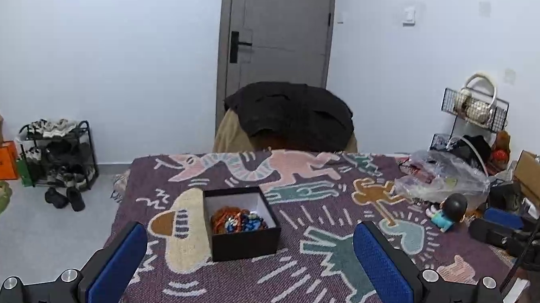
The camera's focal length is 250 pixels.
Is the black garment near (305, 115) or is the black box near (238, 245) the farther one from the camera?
black garment
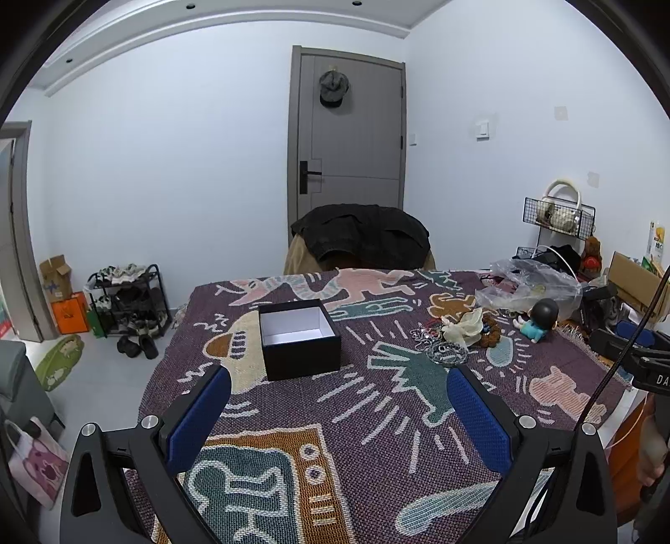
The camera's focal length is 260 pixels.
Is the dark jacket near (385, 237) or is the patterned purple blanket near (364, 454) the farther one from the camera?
dark jacket
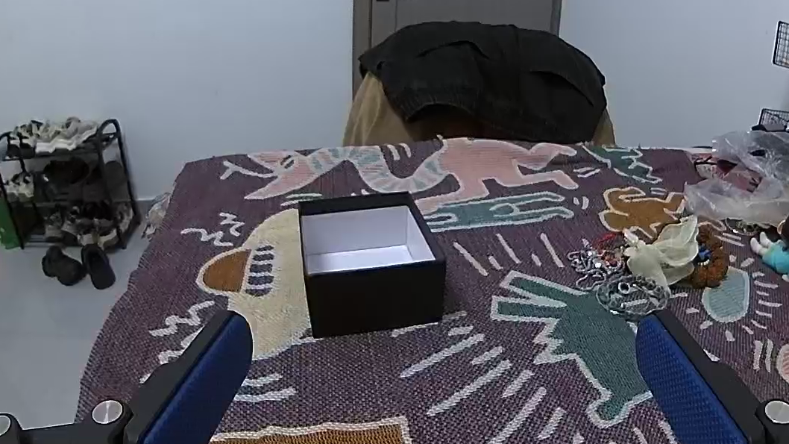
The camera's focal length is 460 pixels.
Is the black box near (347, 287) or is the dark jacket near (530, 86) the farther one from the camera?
dark jacket
